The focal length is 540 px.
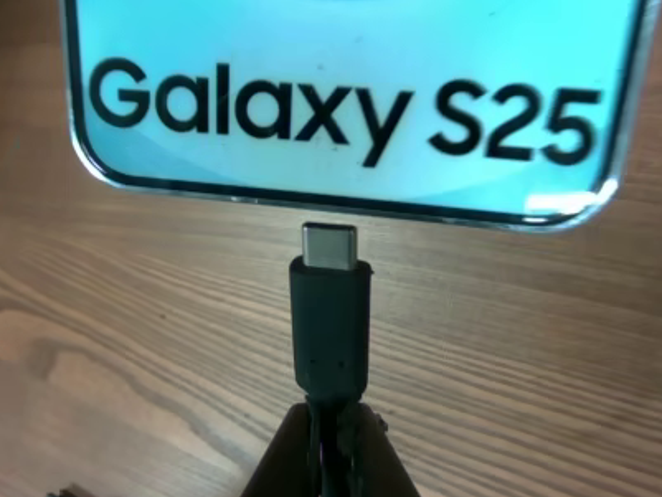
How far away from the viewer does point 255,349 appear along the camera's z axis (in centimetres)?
43.4

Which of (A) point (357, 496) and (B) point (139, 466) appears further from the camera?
(B) point (139, 466)

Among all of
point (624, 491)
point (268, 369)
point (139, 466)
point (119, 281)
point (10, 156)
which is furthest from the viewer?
point (10, 156)

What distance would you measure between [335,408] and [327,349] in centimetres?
1.1

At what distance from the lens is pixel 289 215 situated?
43.9cm

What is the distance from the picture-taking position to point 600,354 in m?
0.318

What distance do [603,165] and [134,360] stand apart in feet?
1.629

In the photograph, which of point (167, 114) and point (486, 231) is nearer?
point (167, 114)

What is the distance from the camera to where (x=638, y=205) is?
1.050 ft

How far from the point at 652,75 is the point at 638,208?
8.5 centimetres

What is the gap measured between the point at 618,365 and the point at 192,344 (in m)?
0.326

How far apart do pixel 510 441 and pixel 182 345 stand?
0.280m

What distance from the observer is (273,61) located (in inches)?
2.51

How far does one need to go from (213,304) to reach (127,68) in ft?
1.339

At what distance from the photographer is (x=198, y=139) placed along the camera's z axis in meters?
0.069

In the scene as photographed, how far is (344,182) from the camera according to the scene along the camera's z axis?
68mm

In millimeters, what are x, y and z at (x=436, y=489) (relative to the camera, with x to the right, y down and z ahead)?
(68, 156, 350)

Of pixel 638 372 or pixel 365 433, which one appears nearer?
pixel 365 433

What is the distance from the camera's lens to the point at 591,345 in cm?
32.0

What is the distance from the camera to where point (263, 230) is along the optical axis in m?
0.450

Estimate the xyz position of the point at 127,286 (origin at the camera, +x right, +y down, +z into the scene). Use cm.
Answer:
(-19.5, 3.6, 51.6)

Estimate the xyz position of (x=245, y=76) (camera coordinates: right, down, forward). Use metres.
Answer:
(-0.011, -0.021, 0.065)

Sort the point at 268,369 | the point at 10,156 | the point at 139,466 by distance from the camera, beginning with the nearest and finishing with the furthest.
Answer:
the point at 268,369 < the point at 139,466 < the point at 10,156
